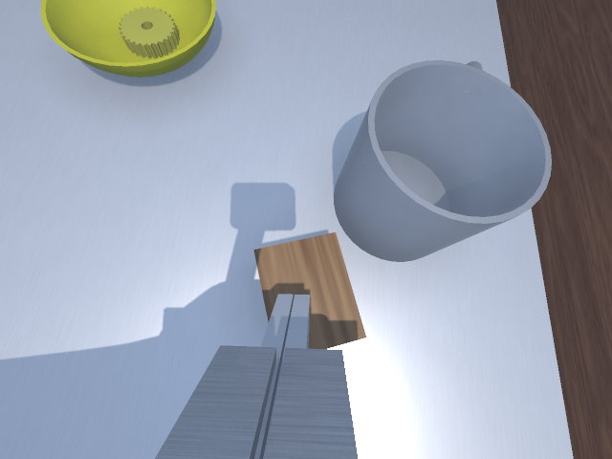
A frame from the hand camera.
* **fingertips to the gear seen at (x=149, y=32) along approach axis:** 10.9 cm
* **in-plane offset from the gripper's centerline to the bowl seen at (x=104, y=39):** left by 15.9 cm, up by 17.2 cm
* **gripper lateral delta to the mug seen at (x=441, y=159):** right by 10.1 cm
